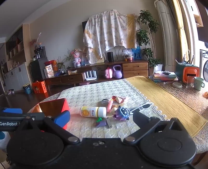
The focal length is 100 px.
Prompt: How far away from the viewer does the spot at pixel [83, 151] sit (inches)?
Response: approximately 2 in

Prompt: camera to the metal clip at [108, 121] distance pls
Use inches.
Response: approximately 13 in

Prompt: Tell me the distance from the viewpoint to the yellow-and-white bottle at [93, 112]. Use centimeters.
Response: approximately 37 cm

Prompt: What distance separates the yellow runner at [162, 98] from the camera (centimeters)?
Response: approximately 42 cm

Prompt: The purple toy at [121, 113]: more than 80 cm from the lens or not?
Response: no

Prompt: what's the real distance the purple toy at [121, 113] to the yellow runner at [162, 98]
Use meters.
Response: approximately 0.26 m

